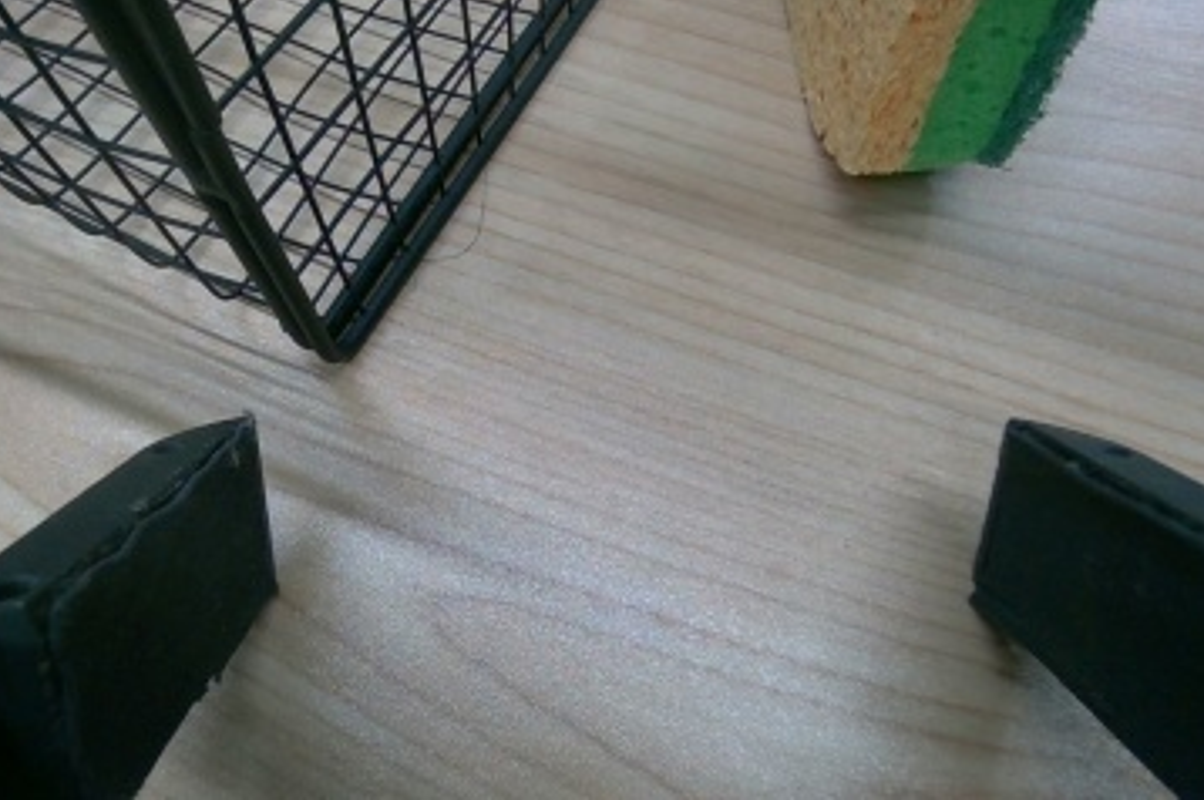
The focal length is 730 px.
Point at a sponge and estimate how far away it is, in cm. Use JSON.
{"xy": [926, 65], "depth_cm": 10.1}
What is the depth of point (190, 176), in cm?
7.3
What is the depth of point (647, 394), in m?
0.107
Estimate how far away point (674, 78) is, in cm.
13.7
